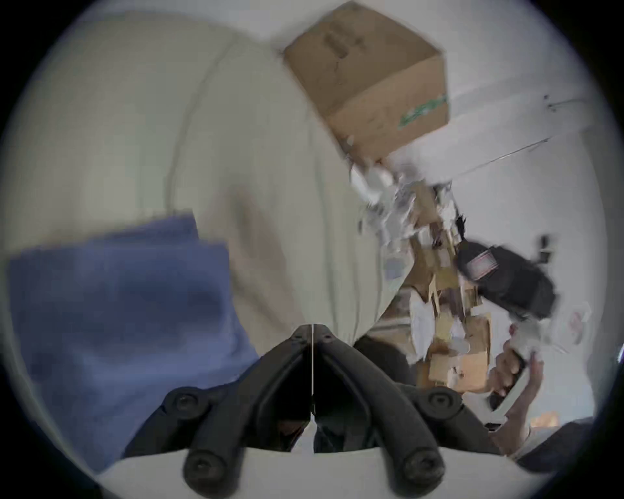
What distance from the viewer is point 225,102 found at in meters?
0.21

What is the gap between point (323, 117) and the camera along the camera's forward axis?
0.52 meters

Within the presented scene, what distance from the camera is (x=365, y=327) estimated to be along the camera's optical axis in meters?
0.33

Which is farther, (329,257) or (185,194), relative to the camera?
(329,257)

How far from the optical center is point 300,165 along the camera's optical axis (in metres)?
0.32

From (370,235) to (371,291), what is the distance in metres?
0.16

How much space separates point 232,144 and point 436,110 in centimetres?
85.0

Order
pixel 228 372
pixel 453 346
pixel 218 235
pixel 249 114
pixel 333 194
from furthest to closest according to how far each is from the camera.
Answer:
pixel 453 346 → pixel 333 194 → pixel 249 114 → pixel 218 235 → pixel 228 372

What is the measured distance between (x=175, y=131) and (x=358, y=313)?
39.9 cm

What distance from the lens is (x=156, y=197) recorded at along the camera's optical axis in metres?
0.13

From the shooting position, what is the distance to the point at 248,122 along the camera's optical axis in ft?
0.80

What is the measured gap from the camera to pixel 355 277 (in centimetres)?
35.4

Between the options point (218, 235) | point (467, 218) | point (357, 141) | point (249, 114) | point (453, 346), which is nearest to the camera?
point (218, 235)

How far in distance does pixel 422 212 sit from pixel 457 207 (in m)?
1.36

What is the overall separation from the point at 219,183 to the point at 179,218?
0.07m

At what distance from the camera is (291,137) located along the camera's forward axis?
331mm

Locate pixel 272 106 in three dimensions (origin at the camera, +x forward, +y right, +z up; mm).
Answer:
(316, -87, 314)

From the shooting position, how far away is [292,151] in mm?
317

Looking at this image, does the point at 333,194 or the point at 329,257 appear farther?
the point at 333,194

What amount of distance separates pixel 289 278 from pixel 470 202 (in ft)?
9.38

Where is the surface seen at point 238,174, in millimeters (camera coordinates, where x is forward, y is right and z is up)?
(209, -93, 96)

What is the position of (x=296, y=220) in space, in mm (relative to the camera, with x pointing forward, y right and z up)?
(273, -23, 45)

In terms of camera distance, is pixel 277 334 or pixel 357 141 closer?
pixel 277 334
